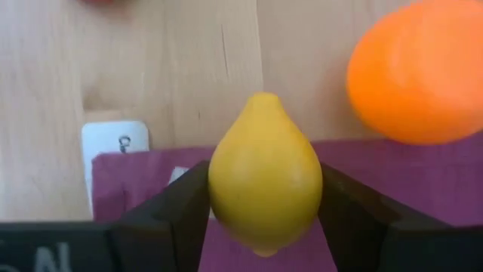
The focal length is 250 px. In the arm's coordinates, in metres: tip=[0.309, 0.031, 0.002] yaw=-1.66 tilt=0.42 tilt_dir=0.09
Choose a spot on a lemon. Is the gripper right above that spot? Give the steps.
Lemon: pixel (265, 176)
Spot straight below the gripper: (264, 175)
Error right in the image ≈ 0.000 m
Error up in the image ≈ 0.003 m
Image right, in the arm's axes = (cos(yaw), sin(yaw)) = (cos(-1.66), sin(-1.66)) = (-0.089, -0.996)
Image up, in the arm's axes = (-sin(yaw), cos(yaw)) = (0.996, -0.089)
Move = error right · image right + error up · image up = 0.000 · (-0.089, -0.996) + 0.003 · (0.996, -0.089) = (0.003, 0.000) m
Target = tip + move = (0.309, 0.031) + (0.003, 0.000) = (0.312, 0.031) m
Length of the move = √(0.003² + 0.000²) = 0.003 m
Lined up (within 0.02 m)? 0.003 < 0.02, so yes
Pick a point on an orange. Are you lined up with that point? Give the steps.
Orange: pixel (415, 72)
Spot straight below the gripper: (264, 175)
Error right in the image ≈ 0.049 m
Error up in the image ≈ 0.037 m
Image right, in the arm's axes = (cos(yaw), sin(yaw)) = (cos(-1.66), sin(-1.66)) = (-0.089, -0.996)
Image up, in the arm's axes = (-sin(yaw), cos(yaw)) = (0.996, -0.089)
Move = error right · image right + error up · image up = 0.049 · (-0.089, -0.996) + 0.037 · (0.996, -0.089) = (0.032, -0.052) m
Target = tip + move = (0.309, 0.031) + (0.032, -0.052) = (0.341, -0.021) m
Length of the move = √(0.032² + (-0.052)²) = 0.061 m
Lined up (within 0.02 m)? 0.061 ≥ 0.02, so no
